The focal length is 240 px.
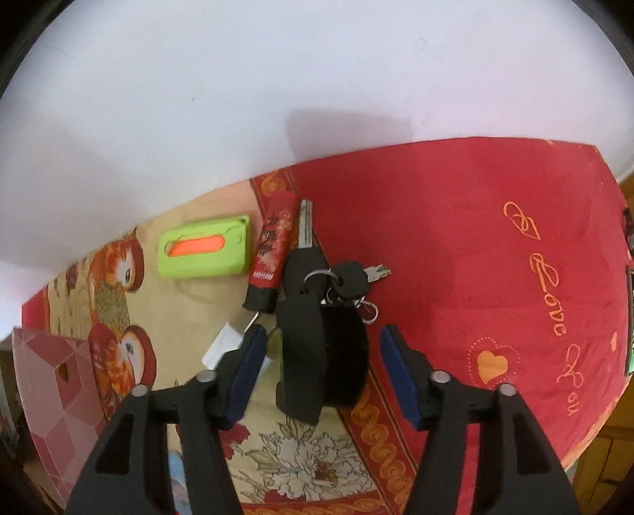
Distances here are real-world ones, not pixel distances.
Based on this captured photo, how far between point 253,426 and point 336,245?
0.152 meters

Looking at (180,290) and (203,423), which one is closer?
(203,423)

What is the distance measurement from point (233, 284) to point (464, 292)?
0.176m

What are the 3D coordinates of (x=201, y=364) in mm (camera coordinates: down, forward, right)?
(79, 164, -93)

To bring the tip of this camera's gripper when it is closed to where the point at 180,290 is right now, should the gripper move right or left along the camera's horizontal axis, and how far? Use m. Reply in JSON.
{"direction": "left", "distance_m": 0.119}

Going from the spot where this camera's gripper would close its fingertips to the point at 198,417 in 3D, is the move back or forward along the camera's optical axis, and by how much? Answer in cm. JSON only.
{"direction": "back", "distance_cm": 7.6}

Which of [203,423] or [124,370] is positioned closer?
[203,423]

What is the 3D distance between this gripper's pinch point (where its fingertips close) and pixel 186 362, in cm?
12.3

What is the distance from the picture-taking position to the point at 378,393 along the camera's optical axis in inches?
5.78

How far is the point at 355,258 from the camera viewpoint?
0.173 metres

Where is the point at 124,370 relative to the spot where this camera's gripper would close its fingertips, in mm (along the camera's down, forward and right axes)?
(67, 34, -192)

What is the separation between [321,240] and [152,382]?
0.642 ft

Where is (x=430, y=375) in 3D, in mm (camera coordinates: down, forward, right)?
(39, 72, 38)

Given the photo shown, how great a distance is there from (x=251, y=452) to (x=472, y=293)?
21.1 centimetres

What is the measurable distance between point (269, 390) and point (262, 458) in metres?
0.063

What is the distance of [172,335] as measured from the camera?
0.564 ft

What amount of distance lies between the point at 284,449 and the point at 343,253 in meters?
0.156

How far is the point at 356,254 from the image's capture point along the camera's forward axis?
6.82 inches

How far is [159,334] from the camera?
17.2 centimetres

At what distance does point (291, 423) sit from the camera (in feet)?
0.485

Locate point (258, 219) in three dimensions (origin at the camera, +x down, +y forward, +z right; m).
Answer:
(-0.036, 0.190, -0.049)

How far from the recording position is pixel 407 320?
0.518 feet

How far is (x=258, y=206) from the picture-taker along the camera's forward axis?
0.194 meters

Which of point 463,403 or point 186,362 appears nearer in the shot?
point 463,403

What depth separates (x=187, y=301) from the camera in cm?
17.9
